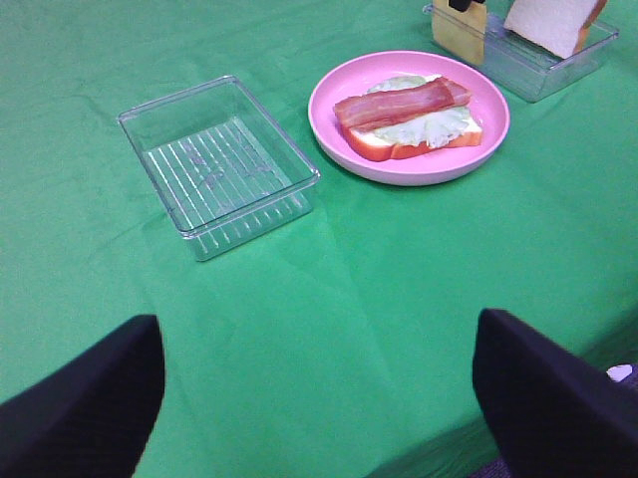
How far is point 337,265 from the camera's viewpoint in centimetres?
43.3

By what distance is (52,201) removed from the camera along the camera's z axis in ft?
1.62

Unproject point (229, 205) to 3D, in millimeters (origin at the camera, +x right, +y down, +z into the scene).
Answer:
(-86, -11, 482)

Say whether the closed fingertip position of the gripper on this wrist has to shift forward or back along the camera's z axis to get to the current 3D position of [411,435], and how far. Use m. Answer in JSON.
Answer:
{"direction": "forward", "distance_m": 0.222}

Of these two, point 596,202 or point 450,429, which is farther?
point 596,202

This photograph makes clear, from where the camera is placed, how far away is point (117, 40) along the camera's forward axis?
2.281 ft

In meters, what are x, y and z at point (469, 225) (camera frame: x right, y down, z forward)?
(0.141, 0.008, 0.458)

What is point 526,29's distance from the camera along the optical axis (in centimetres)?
64.3

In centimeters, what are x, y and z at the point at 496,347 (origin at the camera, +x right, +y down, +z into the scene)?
(3.9, 2.8, 10.8)

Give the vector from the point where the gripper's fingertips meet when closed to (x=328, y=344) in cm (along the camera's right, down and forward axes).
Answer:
(0.9, 6.8, 26.4)

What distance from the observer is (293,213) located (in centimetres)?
46.3

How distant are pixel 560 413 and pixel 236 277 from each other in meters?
0.36

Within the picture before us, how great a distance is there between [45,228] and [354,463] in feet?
1.16

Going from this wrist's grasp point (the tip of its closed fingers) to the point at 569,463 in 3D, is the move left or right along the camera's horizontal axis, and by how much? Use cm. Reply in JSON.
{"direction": "right", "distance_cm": 4.1}

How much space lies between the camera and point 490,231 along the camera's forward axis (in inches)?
17.82

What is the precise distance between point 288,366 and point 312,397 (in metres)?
0.03

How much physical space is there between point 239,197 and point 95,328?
17.3 centimetres

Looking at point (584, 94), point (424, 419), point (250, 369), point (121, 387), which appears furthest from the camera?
point (584, 94)

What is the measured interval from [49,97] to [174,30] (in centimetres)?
19.9

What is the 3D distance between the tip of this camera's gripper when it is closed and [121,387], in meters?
0.04

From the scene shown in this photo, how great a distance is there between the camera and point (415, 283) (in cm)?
41.9

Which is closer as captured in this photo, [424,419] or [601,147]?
[424,419]

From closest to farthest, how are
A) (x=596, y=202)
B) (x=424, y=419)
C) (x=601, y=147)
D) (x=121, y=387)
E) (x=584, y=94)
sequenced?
(x=121, y=387)
(x=424, y=419)
(x=596, y=202)
(x=601, y=147)
(x=584, y=94)

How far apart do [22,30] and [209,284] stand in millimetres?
558

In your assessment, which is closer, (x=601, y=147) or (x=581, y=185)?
(x=581, y=185)

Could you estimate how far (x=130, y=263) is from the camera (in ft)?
1.45

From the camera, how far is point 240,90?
0.53 metres
